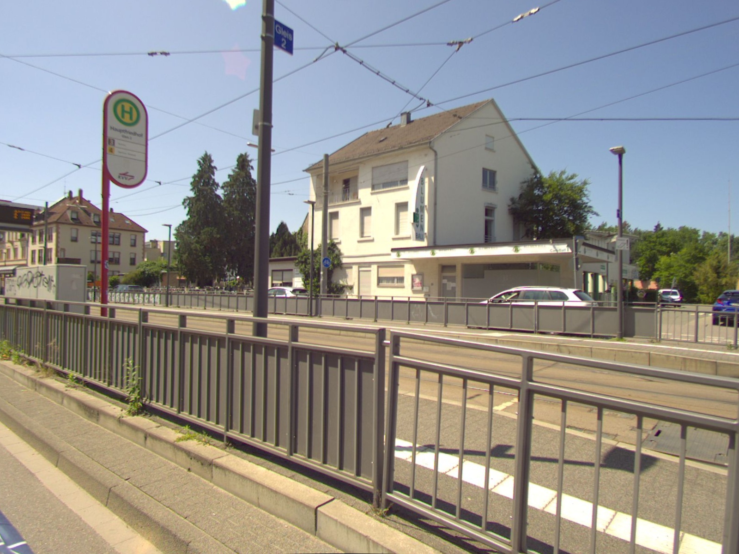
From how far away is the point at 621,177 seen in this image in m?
11.8

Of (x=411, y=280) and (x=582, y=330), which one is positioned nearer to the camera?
(x=582, y=330)

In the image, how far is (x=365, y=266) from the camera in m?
31.3

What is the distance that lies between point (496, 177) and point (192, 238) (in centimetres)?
3318

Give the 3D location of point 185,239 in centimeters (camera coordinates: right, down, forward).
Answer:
(-1922, -376, 4707)

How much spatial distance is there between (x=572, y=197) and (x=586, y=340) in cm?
2190

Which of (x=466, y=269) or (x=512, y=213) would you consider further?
(x=512, y=213)

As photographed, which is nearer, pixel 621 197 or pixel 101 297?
pixel 101 297

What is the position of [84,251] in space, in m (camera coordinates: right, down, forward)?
(-48.09, -4.20, 75.12)

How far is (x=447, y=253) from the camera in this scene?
24887 mm

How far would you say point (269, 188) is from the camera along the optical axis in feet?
11.2

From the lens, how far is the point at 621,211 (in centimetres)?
1181

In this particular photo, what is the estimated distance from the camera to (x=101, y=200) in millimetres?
5396

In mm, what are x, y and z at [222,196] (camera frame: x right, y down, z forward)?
(-17164, -9133, 52974)

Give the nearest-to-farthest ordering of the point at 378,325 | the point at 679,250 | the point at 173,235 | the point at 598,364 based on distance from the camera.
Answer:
the point at 598,364, the point at 378,325, the point at 173,235, the point at 679,250

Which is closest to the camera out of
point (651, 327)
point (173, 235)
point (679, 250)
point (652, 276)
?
point (651, 327)

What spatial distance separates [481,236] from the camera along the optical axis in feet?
101

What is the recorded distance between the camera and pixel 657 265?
7568cm

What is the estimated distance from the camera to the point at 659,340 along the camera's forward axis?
1128 cm

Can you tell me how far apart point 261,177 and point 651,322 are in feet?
36.8

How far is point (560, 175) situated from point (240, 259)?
33.9 metres

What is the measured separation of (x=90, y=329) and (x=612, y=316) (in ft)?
38.0

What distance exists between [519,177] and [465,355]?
26.2 metres
